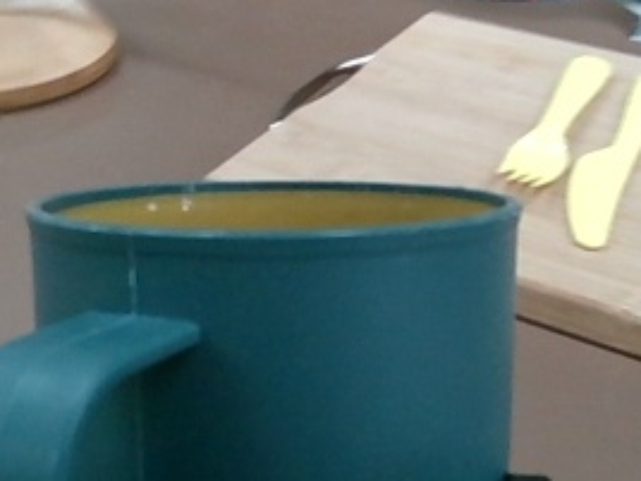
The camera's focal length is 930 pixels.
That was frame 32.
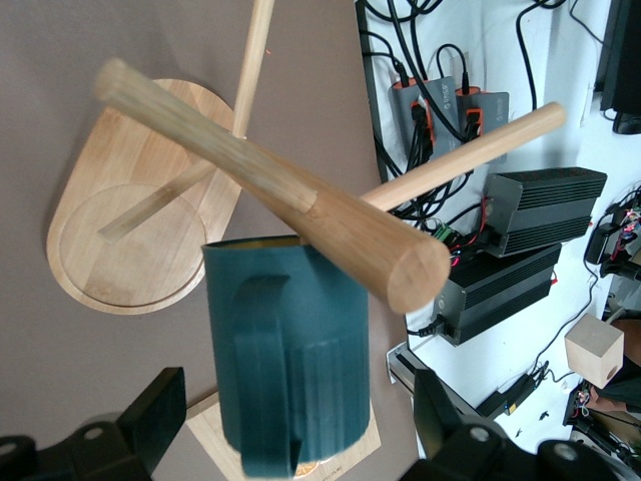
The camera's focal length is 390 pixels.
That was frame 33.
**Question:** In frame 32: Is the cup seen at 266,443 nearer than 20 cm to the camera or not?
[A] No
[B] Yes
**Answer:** B

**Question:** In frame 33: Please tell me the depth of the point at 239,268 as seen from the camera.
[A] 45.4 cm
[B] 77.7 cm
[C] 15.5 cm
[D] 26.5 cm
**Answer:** C

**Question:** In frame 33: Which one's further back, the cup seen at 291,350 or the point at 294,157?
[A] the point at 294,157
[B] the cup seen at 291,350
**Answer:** A

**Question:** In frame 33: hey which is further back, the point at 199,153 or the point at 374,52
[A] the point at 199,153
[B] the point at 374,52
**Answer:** B

